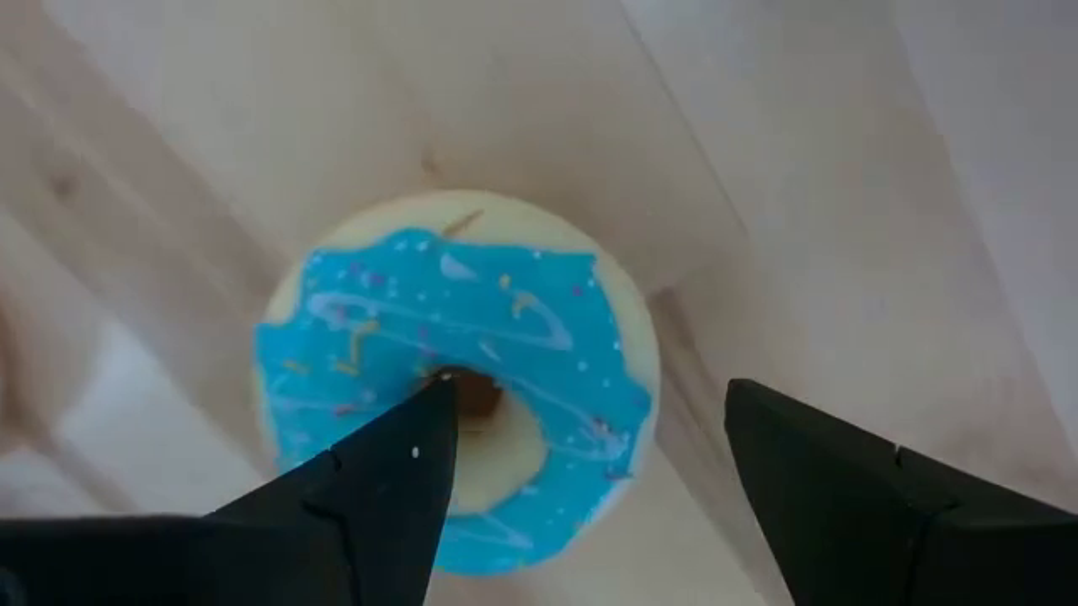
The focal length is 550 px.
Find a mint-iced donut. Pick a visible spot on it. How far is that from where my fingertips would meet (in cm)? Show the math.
Where the fingertips would meet: pixel (593, 400), depth ≈ 10.9 cm
Mint-iced donut: pixel (455, 280), depth ≈ 9.4 cm
Forward = object depth - fingertip depth = 9.4 - 10.9 = -1.5 cm
Right of the fingertips ≈ -2.5 cm
Down from the fingertips ≈ -2.3 cm
Distance = sqrt(forward^2 + right^2 + down^2) = sqrt((-1.5)^2 + (-2.5)^2 + (-2.3)^2) = 3.7 cm
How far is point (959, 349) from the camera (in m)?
0.127
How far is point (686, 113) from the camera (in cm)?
11.2
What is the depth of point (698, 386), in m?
0.130
